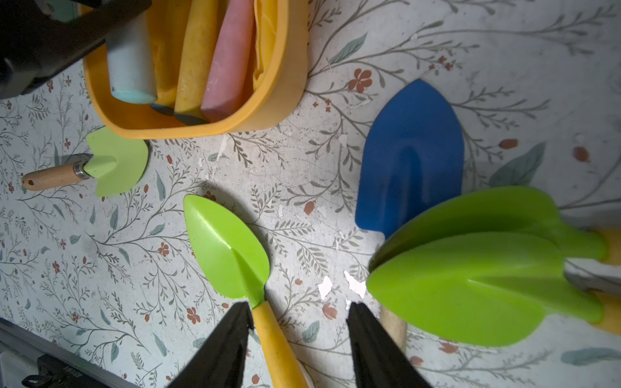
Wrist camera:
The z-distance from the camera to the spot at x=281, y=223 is 7.5 inches.
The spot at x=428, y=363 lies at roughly 6.1 inches from the camera.
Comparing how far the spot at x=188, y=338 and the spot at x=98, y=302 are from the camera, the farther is the spot at x=98, y=302.
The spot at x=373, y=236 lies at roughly 6.4 inches from the camera.
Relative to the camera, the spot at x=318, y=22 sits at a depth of 6.4 inches.
